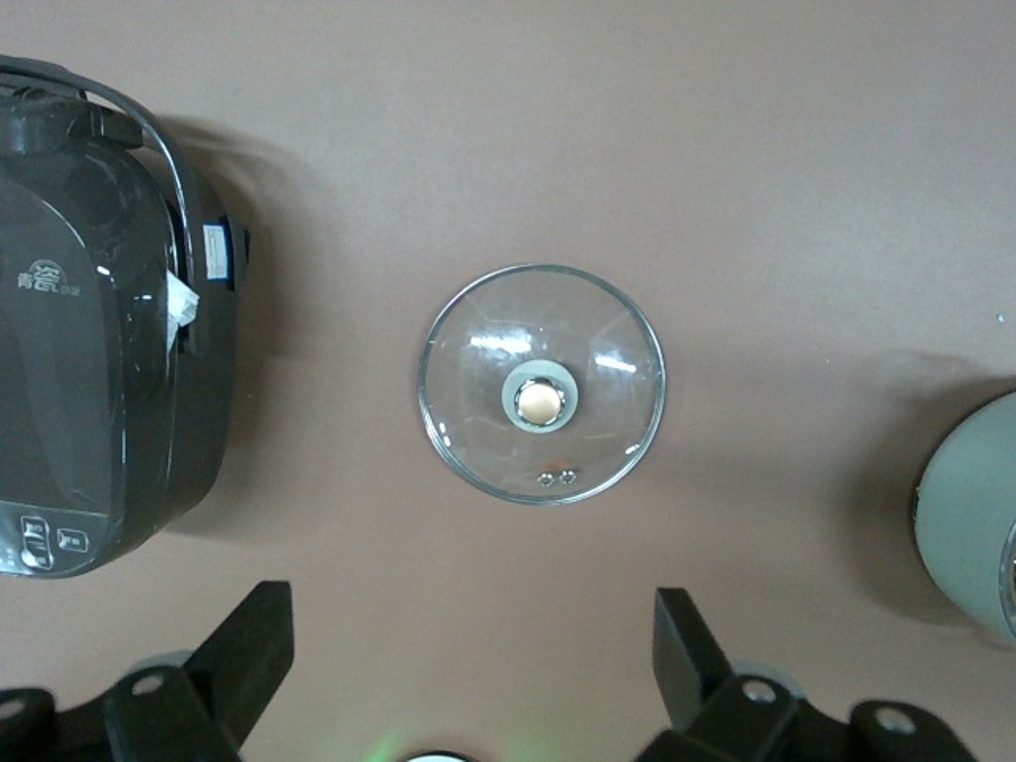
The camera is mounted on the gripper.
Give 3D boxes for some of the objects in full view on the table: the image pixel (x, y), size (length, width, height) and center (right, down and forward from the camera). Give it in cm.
clear glass lid: [538, 384]; [23.5, 23.3, 6.1]; [3.0, 1.3, 57.8] cm

